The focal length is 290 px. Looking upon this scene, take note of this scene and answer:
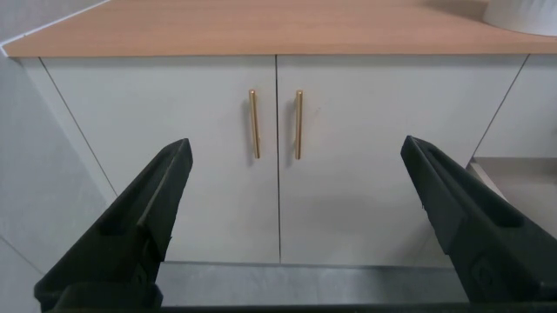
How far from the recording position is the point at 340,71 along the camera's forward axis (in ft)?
1.586

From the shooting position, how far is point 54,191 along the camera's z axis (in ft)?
1.851

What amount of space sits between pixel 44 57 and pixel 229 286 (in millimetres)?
797

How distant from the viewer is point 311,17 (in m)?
0.573

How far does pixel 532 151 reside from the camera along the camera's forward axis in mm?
595

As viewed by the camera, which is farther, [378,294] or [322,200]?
[378,294]

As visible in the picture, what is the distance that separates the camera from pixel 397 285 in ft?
3.093

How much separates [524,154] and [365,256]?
488 millimetres

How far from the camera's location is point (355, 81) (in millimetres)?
494

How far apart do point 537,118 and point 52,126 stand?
3.111ft

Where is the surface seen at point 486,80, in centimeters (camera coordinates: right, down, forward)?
(35.3, -13.5, 48.9)

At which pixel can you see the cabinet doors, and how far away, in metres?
(348, 156), 0.610 metres

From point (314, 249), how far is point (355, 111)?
47.9 centimetres

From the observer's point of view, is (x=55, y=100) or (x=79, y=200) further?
(x=79, y=200)

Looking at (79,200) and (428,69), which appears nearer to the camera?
(428,69)

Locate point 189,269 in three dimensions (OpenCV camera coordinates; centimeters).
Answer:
(-32.4, 38.8, 99.0)

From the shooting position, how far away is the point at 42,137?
0.535 metres

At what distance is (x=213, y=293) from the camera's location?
931mm
